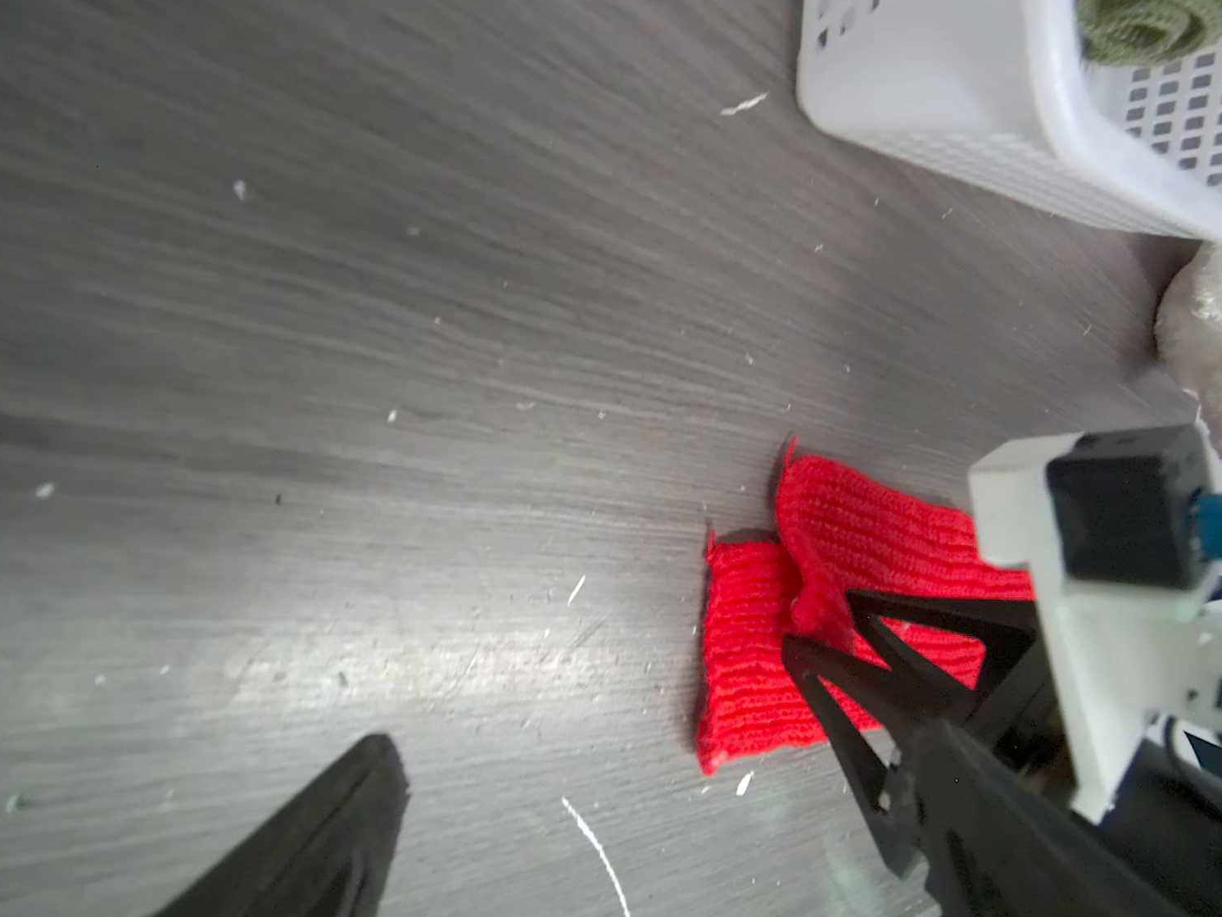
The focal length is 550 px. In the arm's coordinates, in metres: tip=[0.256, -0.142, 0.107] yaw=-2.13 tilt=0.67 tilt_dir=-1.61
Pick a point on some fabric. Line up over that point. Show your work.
Fabric: at (1142, 20)
Going straight down, the gripper lands at: (477, 592)
Offset right in the picture ≈ 0.330 m
Offset up in the picture ≈ 0.225 m
Picture right, in the arm's axes = (cos(yaw), sin(yaw)) = (cos(-2.13), sin(-2.13)) = (-0.531, -0.848)
Picture up, in the arm's axes = (-sin(yaw), cos(yaw)) = (0.848, -0.531)
Move = offset right × picture right + offset up × picture up = 0.330 × (-0.531, -0.848) + 0.225 × (0.848, -0.531) = (0.016, -0.399) m
Goal = tip + move = (0.256, -0.142) + (0.016, -0.399) = (0.272, -0.541) m
Distance to move = √(0.016² + (-0.399)²) = 0.399 m
Lined up already (within 0.02 m)? 0.399 ≥ 0.02, so no
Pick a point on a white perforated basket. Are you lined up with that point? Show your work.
White perforated basket: at (941, 72)
Going straight down, the gripper lands at: (477, 592)
Offset right in the picture ≈ 0.115 m
Offset up in the picture ≈ 0.140 m
Picture right, in the arm's axes = (cos(yaw), sin(yaw)) = (cos(-2.13), sin(-2.13)) = (-0.531, -0.848)
Picture up, in the arm's axes = (-sin(yaw), cos(yaw)) = (0.848, -0.531)
Move = offset right × picture right + offset up × picture up = 0.115 × (-0.531, -0.848) + 0.140 × (0.848, -0.531) = (0.058, -0.172) m
Goal = tip + move = (0.256, -0.142) + (0.058, -0.172) = (0.314, -0.314) m
Distance to move = √(0.058² + (-0.172)²) = 0.182 m
Lined up (within 0.02 m)? 0.182 ≥ 0.02, so no
